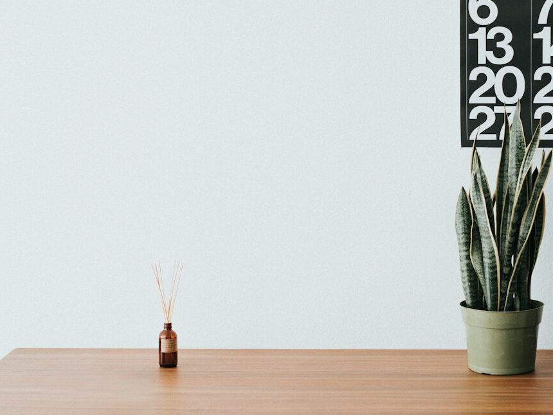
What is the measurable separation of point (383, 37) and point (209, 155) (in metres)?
0.58

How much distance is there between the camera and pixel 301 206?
7.74ft

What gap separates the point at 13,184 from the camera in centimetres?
244

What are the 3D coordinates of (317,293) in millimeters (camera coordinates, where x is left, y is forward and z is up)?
(-115, 2377, -241)

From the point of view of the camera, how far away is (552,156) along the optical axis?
2.18 m

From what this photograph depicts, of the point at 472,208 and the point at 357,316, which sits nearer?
the point at 472,208

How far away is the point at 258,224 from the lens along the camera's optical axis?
2.38 metres

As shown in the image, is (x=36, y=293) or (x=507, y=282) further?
(x=36, y=293)

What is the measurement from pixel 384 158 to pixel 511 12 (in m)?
0.51

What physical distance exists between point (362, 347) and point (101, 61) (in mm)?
1072

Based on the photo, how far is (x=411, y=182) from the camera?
2.32m

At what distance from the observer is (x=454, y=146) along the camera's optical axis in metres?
2.30

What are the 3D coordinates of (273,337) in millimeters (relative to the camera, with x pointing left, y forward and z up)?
(7, 2397, -366)

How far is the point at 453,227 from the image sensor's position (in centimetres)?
232

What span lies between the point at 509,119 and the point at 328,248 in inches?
23.9

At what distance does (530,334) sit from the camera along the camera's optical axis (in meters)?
1.97

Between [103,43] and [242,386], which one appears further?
[103,43]

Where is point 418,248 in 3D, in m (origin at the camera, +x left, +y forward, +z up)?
(-0.39, 2.33, -0.11)

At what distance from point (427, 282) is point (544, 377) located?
0.48m

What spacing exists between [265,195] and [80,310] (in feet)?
2.03

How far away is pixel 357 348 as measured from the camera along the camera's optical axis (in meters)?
2.37
